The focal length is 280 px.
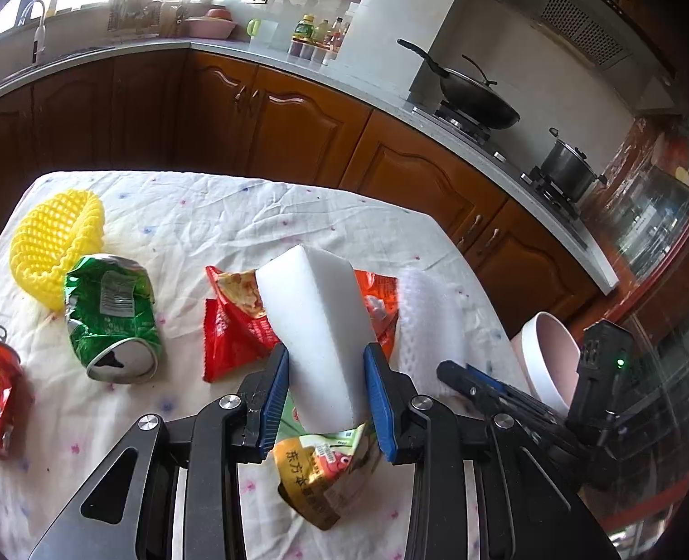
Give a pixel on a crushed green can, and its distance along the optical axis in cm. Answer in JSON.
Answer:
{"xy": [112, 318], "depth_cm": 13.4}

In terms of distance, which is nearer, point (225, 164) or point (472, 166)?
point (472, 166)

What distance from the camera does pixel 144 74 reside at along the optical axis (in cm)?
66.5

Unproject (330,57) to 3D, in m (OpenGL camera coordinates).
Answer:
(-0.040, 0.918, -0.889)

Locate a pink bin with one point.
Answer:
[547, 358]

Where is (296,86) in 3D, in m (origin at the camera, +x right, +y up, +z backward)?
(-0.140, 0.611, -0.723)

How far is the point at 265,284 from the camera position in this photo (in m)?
0.118

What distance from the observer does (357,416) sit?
0.103 meters

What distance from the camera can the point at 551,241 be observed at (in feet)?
2.094

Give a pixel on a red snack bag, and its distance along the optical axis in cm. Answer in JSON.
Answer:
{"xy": [235, 327], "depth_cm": 16.2}

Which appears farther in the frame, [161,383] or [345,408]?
[161,383]

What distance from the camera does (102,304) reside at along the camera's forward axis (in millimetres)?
129

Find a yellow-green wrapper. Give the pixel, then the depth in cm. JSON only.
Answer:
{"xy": [321, 472], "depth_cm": 12.1}

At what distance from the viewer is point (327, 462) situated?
0.412 feet

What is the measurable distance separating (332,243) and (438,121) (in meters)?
0.673

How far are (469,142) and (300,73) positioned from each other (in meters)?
0.557

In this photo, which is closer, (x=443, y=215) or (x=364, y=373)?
(x=364, y=373)

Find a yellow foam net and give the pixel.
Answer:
[53,245]

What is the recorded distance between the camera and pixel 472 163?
2.090ft

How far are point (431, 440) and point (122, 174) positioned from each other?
0.407 meters

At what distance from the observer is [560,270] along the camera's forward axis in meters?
0.662

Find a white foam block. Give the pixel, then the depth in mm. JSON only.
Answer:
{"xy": [316, 327], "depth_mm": 107}

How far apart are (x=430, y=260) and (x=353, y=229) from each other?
112mm
